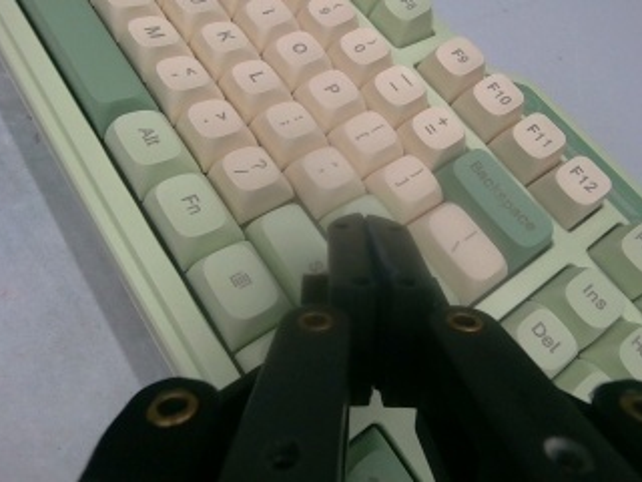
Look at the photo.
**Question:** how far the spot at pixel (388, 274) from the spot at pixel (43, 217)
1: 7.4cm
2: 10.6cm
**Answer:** 2

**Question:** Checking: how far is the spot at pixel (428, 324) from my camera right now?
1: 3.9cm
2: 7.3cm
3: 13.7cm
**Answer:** 2

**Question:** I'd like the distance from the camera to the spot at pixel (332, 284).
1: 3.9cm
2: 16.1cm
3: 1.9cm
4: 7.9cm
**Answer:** 4

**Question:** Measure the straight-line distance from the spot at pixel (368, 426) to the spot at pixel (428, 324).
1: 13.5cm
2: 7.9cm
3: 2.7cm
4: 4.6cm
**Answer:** 3

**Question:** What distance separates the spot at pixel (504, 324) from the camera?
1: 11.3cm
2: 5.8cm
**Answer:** 1

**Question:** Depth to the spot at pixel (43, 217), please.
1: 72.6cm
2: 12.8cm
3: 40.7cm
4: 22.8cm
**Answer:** 2

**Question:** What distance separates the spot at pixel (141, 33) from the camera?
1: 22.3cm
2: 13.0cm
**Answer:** 2

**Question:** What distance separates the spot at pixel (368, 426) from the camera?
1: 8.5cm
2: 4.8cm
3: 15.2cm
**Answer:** 1

